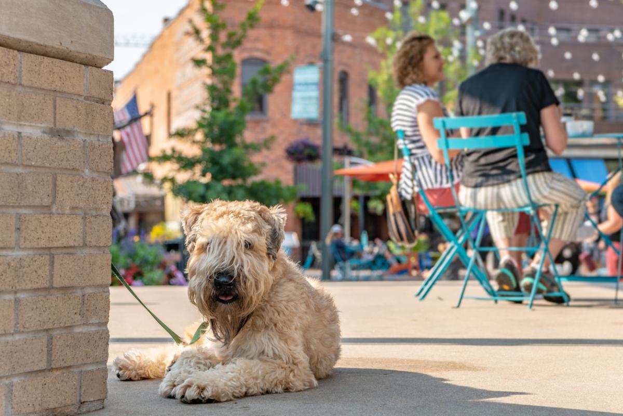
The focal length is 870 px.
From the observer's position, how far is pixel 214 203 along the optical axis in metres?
3.82

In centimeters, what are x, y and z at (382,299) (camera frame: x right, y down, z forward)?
(65, 84, 802)

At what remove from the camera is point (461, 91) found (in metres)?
7.57

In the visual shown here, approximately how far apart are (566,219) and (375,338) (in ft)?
8.12

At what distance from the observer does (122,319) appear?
6480mm

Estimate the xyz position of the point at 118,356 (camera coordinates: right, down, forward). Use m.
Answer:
(-0.91, 0.70, 4.13)

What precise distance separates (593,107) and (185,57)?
67.0 ft

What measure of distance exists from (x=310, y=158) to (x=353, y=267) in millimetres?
8644

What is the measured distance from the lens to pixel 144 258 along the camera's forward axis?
43.9 ft

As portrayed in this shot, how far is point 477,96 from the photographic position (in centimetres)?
742

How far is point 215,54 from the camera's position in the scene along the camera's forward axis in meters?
20.5

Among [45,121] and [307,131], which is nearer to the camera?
[45,121]

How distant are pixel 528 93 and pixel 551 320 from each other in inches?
78.9

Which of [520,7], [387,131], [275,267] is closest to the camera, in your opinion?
[275,267]

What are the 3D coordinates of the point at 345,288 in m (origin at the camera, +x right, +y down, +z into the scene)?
(0.37, 0.89, 9.61)

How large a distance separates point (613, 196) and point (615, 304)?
97 centimetres

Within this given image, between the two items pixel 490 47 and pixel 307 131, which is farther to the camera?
pixel 307 131

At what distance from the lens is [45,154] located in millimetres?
2924

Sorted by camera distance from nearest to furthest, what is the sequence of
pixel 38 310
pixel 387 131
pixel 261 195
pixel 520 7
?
1. pixel 38 310
2. pixel 261 195
3. pixel 387 131
4. pixel 520 7

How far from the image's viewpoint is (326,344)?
159 inches

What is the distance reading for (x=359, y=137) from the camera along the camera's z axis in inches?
1216

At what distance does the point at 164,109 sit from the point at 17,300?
1469 inches

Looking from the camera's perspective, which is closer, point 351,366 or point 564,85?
point 351,366
